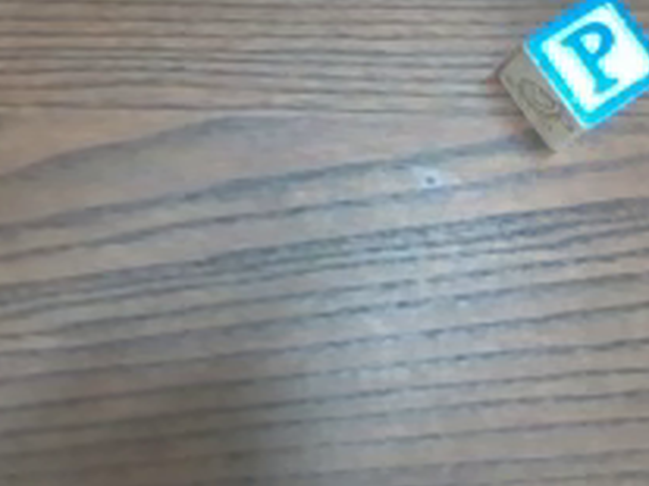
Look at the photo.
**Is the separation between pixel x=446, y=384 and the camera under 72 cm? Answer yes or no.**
Yes.

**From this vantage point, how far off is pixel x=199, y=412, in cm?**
Close to 29.1 cm.

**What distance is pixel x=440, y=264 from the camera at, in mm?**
It's about 301 mm away.

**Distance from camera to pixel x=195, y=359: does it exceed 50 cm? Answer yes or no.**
No.

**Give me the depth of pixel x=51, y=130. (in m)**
About 0.299 m from the camera.

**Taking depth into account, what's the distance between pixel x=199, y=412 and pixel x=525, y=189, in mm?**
The distance is about 116 mm.

